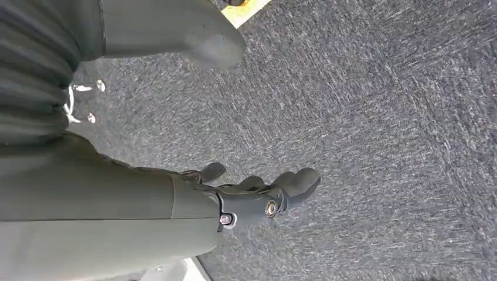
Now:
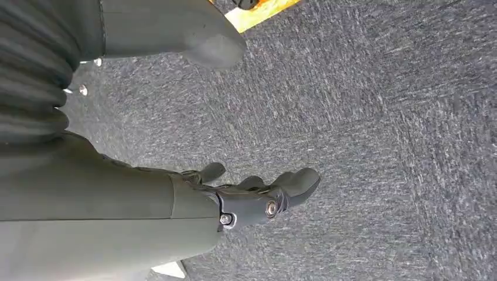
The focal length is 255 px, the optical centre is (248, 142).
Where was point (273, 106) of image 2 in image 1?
[279, 97]
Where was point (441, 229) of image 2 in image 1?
[480, 196]
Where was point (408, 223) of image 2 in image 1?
[443, 196]
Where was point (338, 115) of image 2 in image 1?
[347, 94]
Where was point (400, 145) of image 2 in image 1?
[418, 113]
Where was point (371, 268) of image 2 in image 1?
[411, 252]
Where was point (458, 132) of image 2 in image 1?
[480, 86]
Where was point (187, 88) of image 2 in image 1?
[191, 96]
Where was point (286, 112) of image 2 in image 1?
[293, 101]
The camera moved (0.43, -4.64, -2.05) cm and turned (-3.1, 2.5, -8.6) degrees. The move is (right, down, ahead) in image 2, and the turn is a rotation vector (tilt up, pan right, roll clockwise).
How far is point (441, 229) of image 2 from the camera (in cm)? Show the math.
In image 1: (480, 196)
Lens distortion: small
With the camera's turn undone = (480, 196) rotated by (3.1, -2.5, 8.6) degrees = (449, 212)
Shift in y = 212 - 229 = -17 px
Pixels from centre = 212 - 142 = 70 px
Depth = (focal length * move down - pixels from centre * move ahead) / shift = (255 * (-4.64) - 70 * (-2.05)) / (-17) = (-1183.2 - (-143.5)) / (-17) = -1039.7 / (-17) = 61.2 cm
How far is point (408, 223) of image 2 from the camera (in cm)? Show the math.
In image 1: (443, 196)
Lens distortion: small
With the camera's turn undone = (443, 196) rotated by (3.1, -2.5, 8.6) degrees = (415, 207)
Shift in y = 207 - 223 = -16 px
Pixels from centre = 207 - 142 = 65 px
Depth = (focal length * move down - pixels from centre * move ahead) / shift = (255 * (-4.64) - 65 * (-2.05)) / (-16) = (-1183.2 - (-133.25)) / (-16) = -1049.95 / (-16) = 65.6 cm
